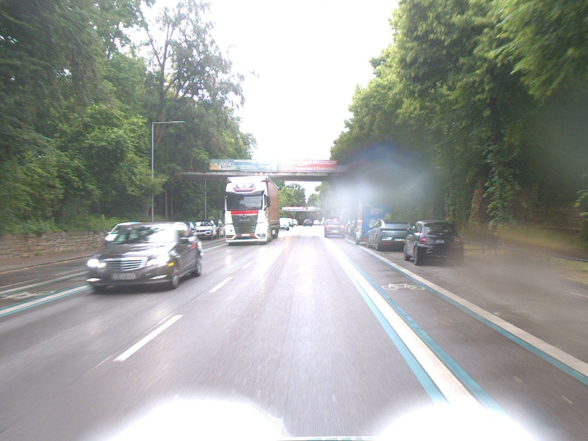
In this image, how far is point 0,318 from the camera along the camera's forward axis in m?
9.89

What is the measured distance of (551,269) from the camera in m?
15.5

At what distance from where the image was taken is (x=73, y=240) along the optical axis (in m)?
30.1

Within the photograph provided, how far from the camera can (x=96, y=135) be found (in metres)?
30.4

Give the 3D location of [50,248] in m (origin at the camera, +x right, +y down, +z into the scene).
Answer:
(-11.03, 1.22, 27.52)

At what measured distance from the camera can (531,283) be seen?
14.6 meters

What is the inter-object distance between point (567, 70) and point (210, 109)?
126ft

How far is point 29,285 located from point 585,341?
12987 mm

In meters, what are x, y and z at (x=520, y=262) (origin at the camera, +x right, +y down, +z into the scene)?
(6.83, 1.23, 17.65)

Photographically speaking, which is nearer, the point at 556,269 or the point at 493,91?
the point at 556,269

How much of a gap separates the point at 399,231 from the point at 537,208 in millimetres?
8686

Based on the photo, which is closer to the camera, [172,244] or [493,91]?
[172,244]

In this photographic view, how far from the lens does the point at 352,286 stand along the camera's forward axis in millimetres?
13726

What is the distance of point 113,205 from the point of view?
1591 inches

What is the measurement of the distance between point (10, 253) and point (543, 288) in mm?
19796

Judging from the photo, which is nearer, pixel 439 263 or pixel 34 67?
pixel 34 67

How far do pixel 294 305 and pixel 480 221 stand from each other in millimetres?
34193

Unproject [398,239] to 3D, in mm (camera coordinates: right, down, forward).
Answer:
(5145, 888, 28864)

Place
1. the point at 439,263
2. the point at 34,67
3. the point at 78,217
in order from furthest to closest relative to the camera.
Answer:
the point at 78,217 → the point at 439,263 → the point at 34,67

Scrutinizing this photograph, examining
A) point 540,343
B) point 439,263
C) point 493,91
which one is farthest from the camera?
point 439,263

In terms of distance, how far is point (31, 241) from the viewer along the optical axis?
2574 centimetres

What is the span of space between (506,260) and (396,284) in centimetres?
652

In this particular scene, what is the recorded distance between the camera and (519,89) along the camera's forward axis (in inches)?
813
